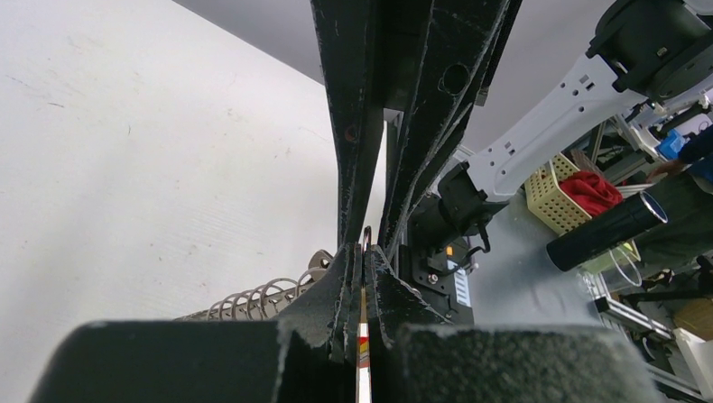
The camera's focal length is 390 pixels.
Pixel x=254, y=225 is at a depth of 46.1 cm.
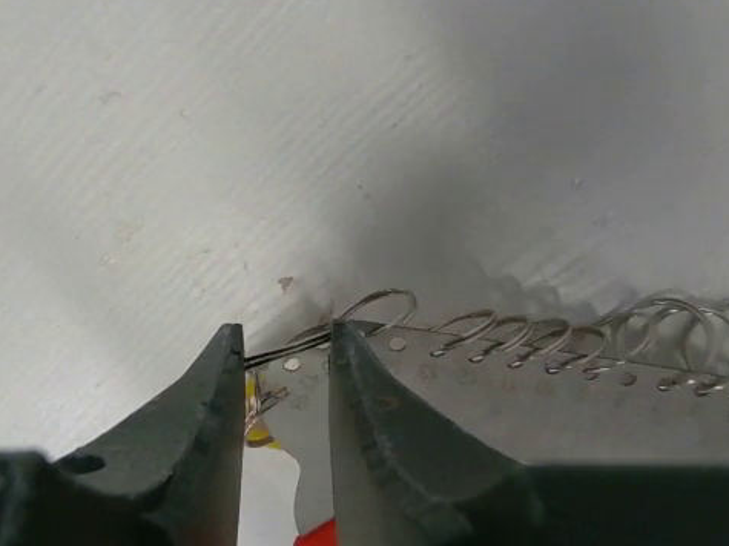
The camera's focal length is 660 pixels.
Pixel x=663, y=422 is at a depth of 18.8 cm.
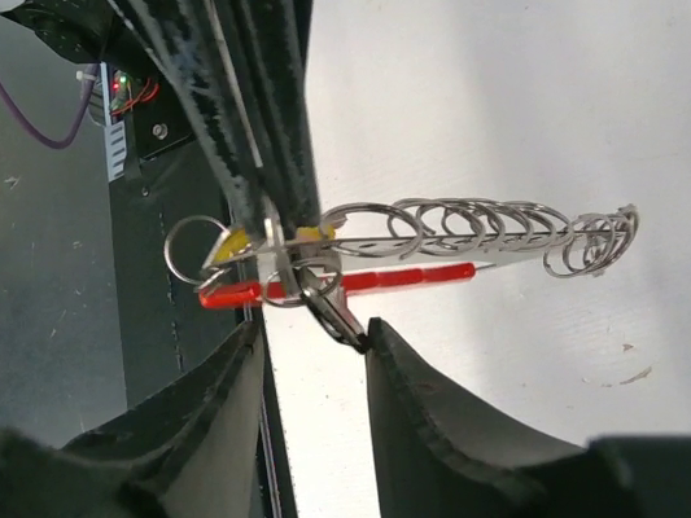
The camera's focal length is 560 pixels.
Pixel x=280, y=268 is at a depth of 11.3 cm.
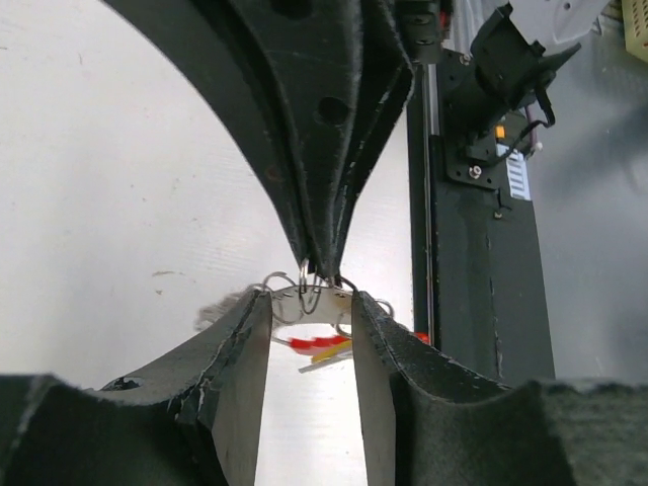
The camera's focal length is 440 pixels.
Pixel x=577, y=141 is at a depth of 59.9 cm.
